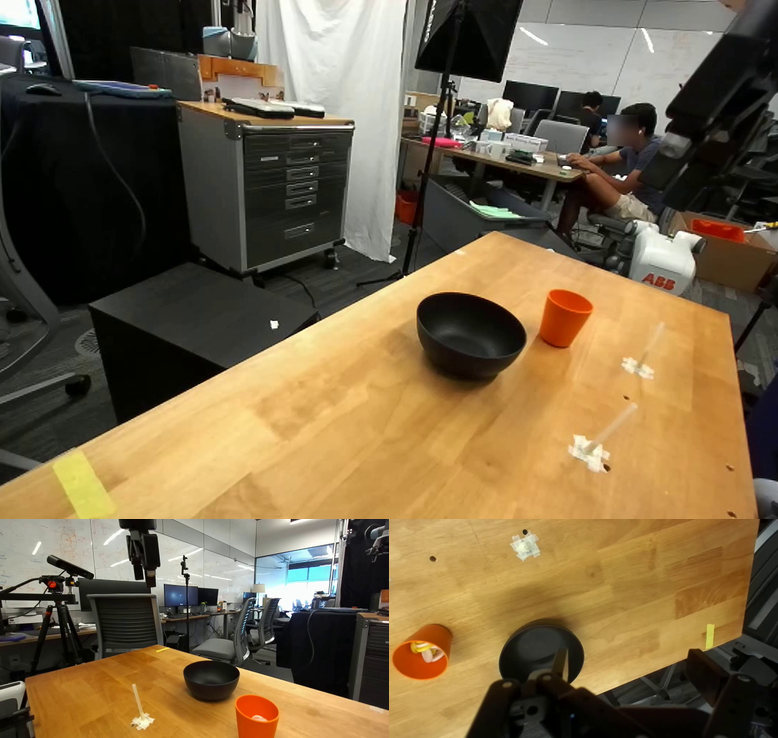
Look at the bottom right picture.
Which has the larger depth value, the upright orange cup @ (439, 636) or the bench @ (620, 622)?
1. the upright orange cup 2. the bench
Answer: 2
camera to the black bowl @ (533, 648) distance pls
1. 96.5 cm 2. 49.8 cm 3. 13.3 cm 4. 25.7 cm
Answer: 2
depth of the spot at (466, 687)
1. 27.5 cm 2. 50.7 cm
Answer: 2
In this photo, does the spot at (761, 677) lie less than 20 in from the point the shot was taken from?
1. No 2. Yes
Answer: 1
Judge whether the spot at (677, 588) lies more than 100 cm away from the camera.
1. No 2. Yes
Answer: 1
